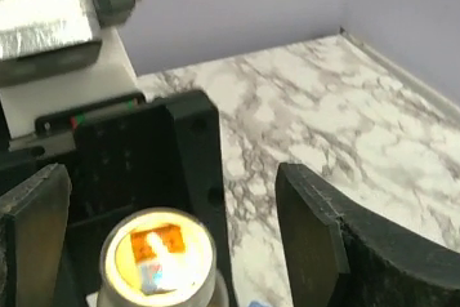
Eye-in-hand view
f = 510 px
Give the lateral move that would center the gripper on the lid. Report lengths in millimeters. 6mm left
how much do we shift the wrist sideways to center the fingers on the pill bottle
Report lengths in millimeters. 4mm left
